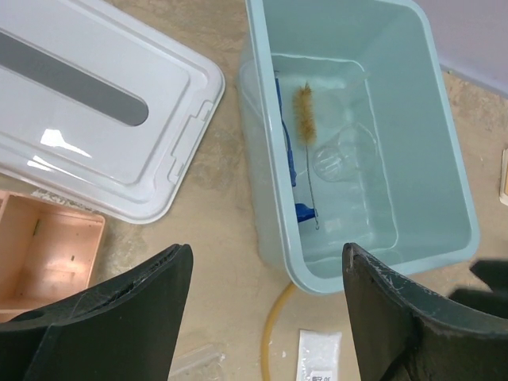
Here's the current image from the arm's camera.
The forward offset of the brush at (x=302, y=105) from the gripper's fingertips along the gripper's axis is 30.3 cm.
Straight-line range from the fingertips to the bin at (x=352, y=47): 36.5 cm.
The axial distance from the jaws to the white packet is 6.0 cm.
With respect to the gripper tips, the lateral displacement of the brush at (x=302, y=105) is 3.3 cm to the right.
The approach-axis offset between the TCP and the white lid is 22.3 cm.
